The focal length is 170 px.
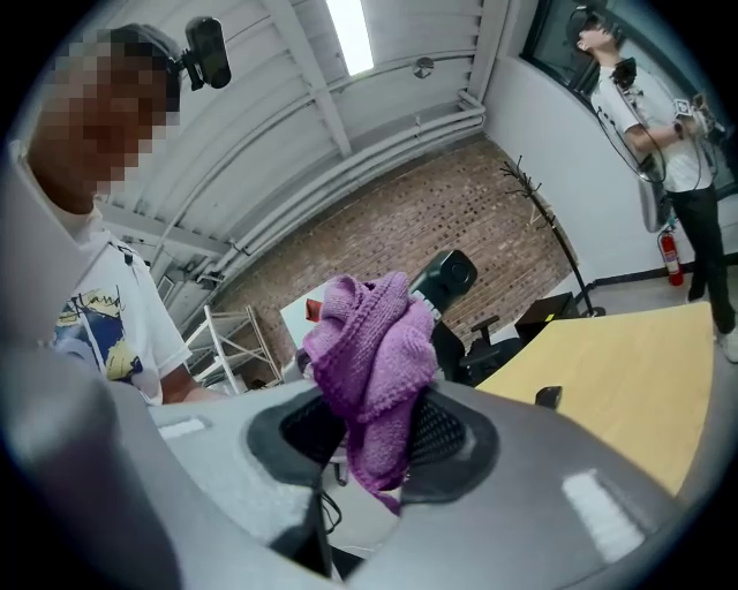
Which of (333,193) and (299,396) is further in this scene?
(333,193)

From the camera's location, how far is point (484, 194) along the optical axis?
1631mm

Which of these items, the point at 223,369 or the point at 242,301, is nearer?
the point at 223,369

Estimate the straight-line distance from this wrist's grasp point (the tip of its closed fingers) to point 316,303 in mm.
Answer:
1143

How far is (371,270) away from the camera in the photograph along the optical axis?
1774mm

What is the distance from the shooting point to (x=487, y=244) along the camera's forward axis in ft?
5.283

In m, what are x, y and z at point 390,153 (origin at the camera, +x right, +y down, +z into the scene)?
(0.157, -1.454, 1.522)

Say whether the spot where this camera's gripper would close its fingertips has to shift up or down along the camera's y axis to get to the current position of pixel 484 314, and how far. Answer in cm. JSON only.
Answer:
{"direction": "down", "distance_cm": 16.1}

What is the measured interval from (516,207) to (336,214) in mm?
2111

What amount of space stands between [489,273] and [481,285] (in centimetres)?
15.5

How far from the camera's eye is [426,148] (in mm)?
1636

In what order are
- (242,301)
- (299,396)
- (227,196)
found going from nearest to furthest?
(299,396)
(227,196)
(242,301)

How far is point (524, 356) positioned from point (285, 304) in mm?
2121

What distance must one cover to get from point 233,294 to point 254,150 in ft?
5.937

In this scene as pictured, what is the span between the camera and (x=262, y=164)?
1.295m

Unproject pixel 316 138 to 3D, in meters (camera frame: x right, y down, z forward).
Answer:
(-0.592, -1.557, 1.359)

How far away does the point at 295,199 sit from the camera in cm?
153.5

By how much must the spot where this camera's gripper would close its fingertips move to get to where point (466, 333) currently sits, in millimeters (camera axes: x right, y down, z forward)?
(924, 357, 1499)

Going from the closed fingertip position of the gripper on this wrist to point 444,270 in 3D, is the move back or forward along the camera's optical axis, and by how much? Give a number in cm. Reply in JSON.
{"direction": "forward", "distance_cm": 6.4}

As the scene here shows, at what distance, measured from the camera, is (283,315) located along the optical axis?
121.6 cm

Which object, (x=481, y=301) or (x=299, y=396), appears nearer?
(x=299, y=396)

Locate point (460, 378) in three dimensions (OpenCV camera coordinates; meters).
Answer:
(0.582, 0.584, 1.043)

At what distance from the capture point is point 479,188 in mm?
1643

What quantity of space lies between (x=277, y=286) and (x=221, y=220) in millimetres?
1053

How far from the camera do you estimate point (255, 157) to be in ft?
3.894

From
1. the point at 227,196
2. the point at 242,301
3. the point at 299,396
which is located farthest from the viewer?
the point at 242,301

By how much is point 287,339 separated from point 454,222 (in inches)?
89.39
